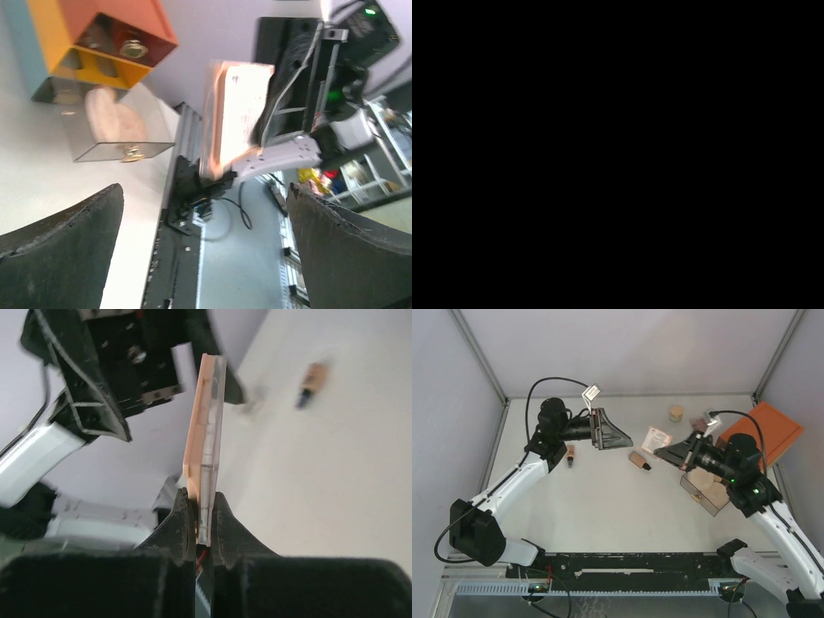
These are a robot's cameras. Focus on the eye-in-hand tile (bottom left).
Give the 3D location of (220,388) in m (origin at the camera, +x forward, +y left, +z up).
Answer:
(0.116, -0.006, 0.031)

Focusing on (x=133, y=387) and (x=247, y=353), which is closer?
(x=133, y=387)

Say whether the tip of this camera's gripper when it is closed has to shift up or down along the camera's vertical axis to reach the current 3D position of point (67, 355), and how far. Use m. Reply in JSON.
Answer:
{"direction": "up", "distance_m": 0.093}

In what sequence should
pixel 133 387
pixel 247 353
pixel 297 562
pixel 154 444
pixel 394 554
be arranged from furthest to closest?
pixel 154 444 > pixel 247 353 > pixel 394 554 > pixel 133 387 > pixel 297 562

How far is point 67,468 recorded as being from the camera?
77.3cm

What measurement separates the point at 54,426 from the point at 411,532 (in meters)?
0.47

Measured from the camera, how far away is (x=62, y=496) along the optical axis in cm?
50.8

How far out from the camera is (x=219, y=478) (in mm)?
701

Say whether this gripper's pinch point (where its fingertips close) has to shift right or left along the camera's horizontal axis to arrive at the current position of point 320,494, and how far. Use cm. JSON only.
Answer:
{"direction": "right", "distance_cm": 19.5}

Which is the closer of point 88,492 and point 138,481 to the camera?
point 88,492

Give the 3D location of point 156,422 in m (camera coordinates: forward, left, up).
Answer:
(0.839, 0.151, 0.123)

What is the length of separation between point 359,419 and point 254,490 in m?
0.24

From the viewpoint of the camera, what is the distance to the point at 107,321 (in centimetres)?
23.7

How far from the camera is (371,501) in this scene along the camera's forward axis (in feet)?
1.32

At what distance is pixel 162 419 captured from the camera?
0.84m

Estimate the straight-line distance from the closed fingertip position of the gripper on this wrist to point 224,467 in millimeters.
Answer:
557

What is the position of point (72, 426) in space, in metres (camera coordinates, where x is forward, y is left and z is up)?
(0.349, 0.168, 0.046)

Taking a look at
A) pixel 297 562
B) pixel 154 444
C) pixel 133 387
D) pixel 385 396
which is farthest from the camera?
pixel 154 444

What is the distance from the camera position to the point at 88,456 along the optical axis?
787 millimetres

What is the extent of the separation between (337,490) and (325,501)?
2.8 cm

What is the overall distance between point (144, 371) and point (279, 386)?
0.46 metres

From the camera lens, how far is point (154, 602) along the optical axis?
31mm

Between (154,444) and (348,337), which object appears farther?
(154,444)

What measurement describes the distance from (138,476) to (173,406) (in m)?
0.24

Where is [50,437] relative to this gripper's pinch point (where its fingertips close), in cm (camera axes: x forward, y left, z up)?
(20.8, 20.0, 5.1)

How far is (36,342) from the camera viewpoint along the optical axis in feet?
0.91

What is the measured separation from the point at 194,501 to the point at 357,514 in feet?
1.24
